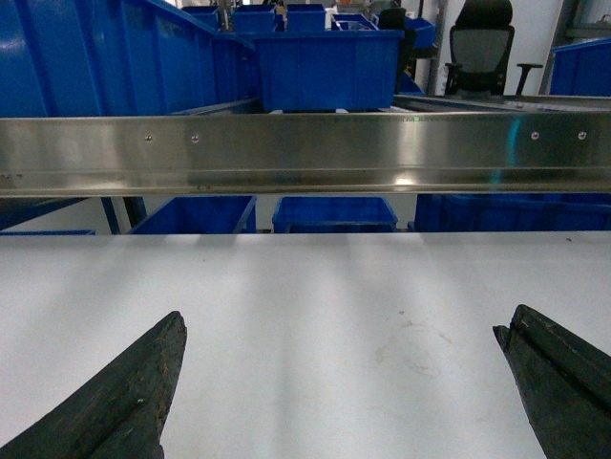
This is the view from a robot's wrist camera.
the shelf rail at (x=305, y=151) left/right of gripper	Left.
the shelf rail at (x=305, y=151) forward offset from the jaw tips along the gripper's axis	391 mm.
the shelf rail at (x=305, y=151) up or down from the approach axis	Down.
